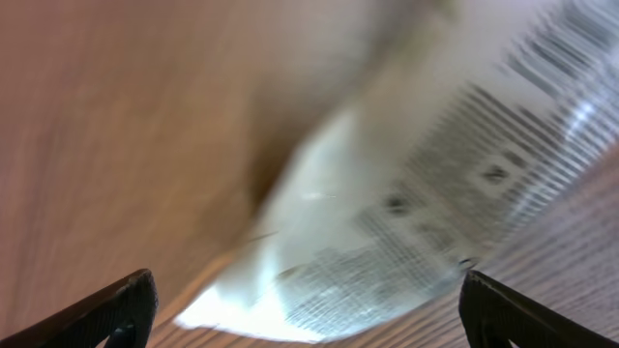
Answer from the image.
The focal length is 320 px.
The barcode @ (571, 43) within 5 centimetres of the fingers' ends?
no

